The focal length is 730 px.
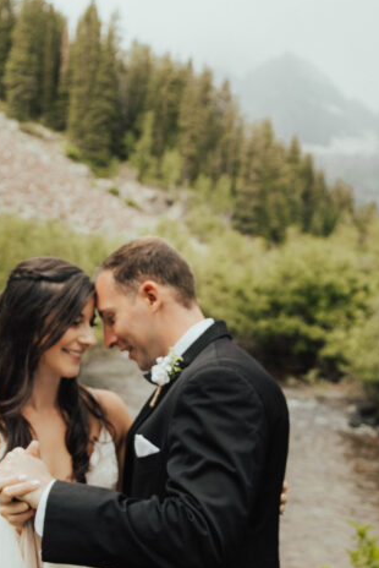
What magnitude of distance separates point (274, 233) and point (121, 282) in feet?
216

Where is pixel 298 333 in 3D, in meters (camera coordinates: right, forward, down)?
(3.42, 23.15, 1.59)

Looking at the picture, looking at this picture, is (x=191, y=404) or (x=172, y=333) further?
(x=172, y=333)

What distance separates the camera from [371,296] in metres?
22.7

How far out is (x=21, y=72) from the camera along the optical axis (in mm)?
82078

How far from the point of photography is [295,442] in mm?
14893

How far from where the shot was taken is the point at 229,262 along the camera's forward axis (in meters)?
25.1

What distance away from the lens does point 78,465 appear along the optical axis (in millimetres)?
2598

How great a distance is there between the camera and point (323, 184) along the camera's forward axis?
76.5 meters

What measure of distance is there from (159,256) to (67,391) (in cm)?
74

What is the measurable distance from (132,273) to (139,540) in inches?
35.5

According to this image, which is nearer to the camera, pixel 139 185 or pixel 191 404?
pixel 191 404

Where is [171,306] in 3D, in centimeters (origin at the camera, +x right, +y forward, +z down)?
(-6, 227, 7)

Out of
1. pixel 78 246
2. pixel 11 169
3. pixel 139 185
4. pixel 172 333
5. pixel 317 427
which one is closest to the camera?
pixel 172 333

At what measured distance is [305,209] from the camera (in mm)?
71803

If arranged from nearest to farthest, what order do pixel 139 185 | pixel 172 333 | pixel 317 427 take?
pixel 172 333
pixel 317 427
pixel 139 185

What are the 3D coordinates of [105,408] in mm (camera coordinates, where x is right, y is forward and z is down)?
(-326, 2810, 484)

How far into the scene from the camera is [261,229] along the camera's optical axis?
67.7m

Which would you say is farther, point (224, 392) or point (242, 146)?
point (242, 146)

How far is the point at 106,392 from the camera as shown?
2.98 meters

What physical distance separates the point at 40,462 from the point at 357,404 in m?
18.1

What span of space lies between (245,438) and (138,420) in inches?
20.2

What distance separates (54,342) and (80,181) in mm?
65288
